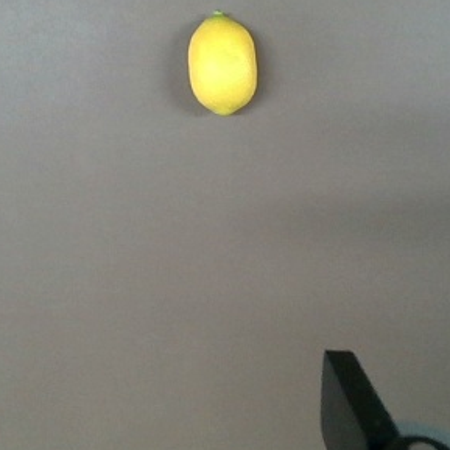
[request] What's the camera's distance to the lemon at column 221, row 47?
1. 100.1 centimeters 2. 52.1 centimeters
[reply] 2
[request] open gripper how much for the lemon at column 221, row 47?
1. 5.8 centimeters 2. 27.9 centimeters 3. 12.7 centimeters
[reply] 1
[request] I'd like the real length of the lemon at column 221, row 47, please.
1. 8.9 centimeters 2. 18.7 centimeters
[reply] 1
